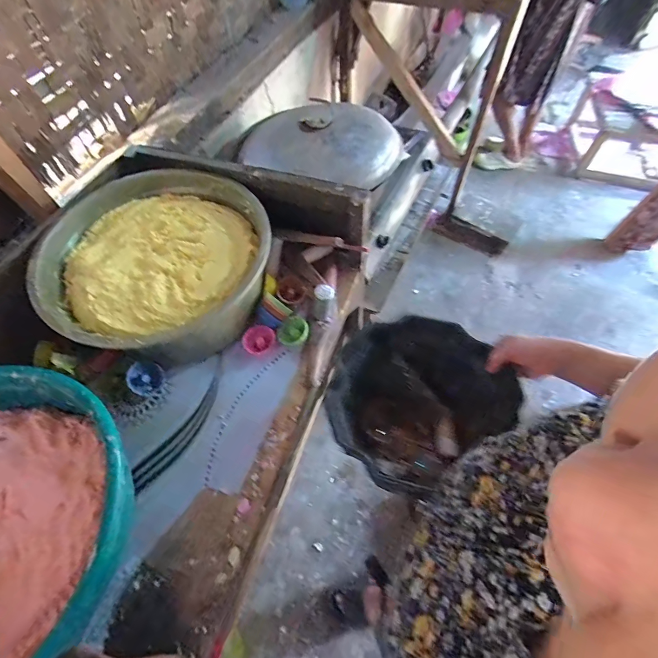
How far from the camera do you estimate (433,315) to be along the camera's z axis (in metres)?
1.680

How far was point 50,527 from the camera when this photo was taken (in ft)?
1.616

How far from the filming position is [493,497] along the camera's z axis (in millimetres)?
304

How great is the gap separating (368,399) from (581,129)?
2410mm

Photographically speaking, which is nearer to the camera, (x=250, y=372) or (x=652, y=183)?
(x=250, y=372)

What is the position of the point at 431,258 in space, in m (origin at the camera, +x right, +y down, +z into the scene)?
(0.504, -0.348, 1.759)

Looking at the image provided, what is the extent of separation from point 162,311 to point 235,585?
439 mm

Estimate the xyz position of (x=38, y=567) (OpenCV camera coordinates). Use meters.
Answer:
(-0.377, 0.310, 0.465)

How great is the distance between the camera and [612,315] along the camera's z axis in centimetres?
162.5

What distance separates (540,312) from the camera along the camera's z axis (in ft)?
5.422

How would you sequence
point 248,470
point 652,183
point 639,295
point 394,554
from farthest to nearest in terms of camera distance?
point 652,183, point 639,295, point 394,554, point 248,470

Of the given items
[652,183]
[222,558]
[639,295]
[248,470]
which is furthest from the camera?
[652,183]

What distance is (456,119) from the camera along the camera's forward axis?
6.358 ft

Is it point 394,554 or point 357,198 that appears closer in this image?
point 357,198

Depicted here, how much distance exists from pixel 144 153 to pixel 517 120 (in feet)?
6.468

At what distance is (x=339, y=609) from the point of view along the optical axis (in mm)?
1052

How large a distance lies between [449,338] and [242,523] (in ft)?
1.466

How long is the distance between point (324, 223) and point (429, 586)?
621 millimetres

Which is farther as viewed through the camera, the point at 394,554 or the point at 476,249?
the point at 476,249

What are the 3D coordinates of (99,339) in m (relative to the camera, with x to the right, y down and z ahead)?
(-0.342, 0.016, 0.534)

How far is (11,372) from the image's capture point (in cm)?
52.3

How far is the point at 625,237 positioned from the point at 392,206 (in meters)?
1.240

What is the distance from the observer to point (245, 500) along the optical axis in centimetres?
58.1
